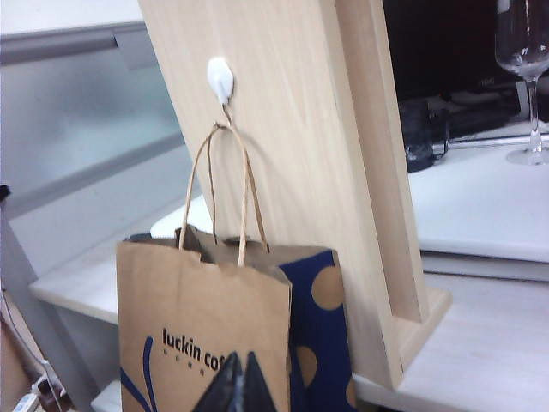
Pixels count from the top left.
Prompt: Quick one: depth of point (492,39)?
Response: 48.7cm

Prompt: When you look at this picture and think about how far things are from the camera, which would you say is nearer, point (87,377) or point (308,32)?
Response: Point (308,32)

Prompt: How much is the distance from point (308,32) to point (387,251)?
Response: 19.1cm

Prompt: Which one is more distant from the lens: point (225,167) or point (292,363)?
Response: Point (225,167)

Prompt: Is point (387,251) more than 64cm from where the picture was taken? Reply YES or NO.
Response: NO

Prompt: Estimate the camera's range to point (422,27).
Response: 64.7cm

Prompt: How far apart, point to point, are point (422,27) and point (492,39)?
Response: 18.5cm

